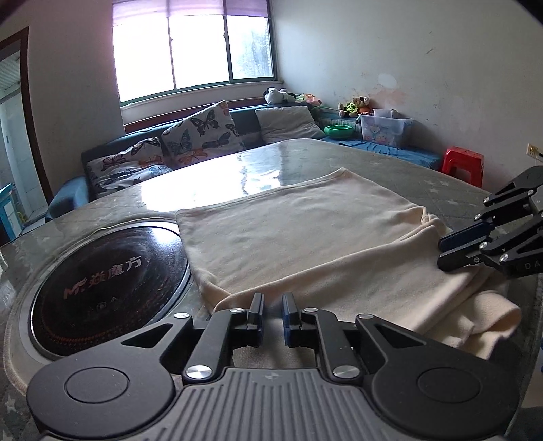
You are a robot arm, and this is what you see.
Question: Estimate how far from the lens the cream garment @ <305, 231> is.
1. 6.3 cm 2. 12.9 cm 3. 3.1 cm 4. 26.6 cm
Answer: 4

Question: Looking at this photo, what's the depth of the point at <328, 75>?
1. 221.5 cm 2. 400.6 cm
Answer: 1

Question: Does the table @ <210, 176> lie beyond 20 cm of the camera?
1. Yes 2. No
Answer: 1

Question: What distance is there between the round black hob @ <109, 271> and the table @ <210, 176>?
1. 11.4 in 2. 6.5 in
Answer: 1

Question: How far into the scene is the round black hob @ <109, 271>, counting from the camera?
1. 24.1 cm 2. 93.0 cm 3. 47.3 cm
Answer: 1

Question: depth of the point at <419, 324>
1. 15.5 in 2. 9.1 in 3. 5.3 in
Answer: 3

